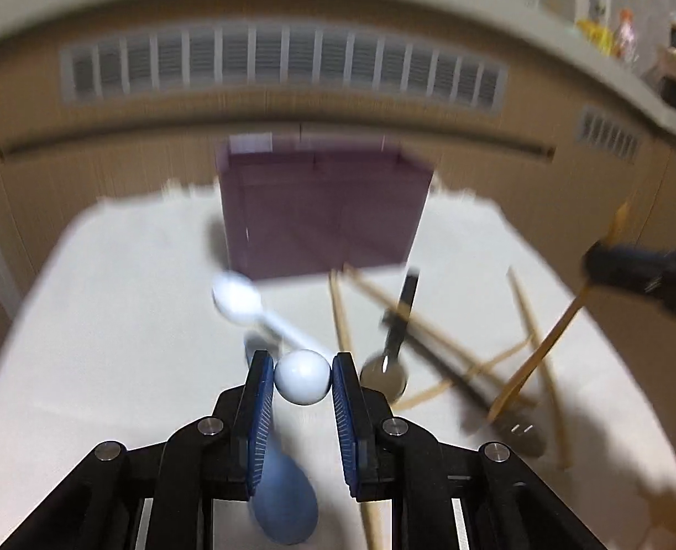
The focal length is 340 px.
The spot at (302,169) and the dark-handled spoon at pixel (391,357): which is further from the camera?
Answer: the spot at (302,169)
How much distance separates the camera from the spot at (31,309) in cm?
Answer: 22.0 centimetres
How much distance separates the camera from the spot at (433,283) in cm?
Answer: 33.4 centimetres
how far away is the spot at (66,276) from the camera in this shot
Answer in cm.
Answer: 26.2 centimetres
